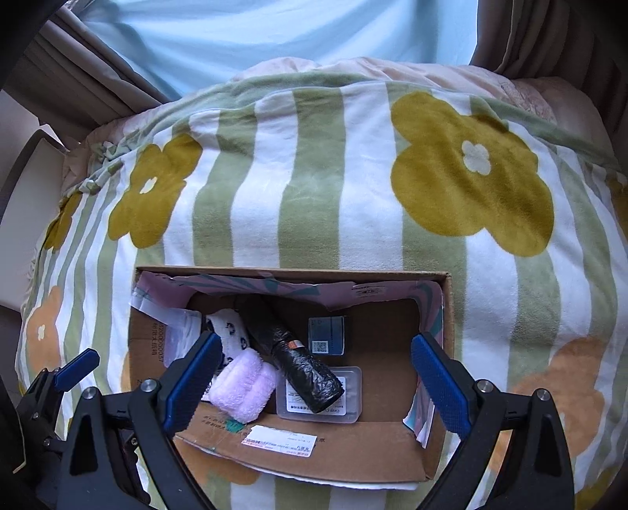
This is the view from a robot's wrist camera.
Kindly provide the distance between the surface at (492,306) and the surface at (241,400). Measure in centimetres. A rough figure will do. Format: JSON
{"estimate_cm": 26}

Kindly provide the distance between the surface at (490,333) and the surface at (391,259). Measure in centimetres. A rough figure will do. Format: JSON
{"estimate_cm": 13}

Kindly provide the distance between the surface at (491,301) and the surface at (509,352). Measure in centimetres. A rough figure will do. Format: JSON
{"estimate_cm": 6}

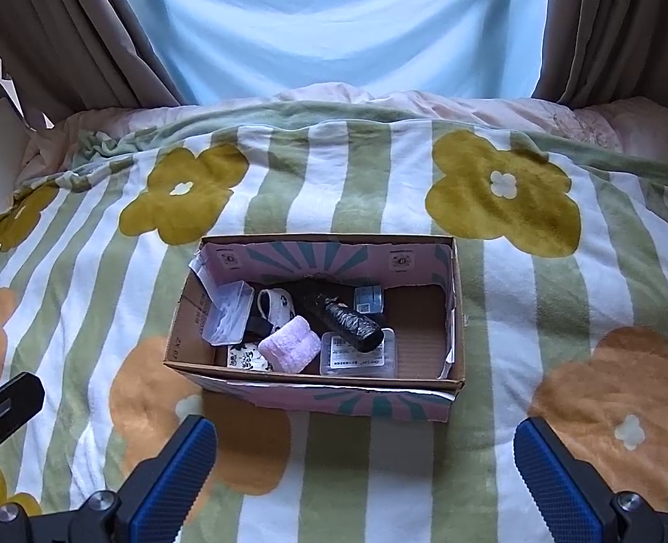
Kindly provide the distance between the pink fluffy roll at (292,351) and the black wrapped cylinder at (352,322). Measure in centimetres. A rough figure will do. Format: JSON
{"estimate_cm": 7}

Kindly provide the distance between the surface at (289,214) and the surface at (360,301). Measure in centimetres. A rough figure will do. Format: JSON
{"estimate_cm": 18}

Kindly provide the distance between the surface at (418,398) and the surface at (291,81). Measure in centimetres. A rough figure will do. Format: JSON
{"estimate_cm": 88}

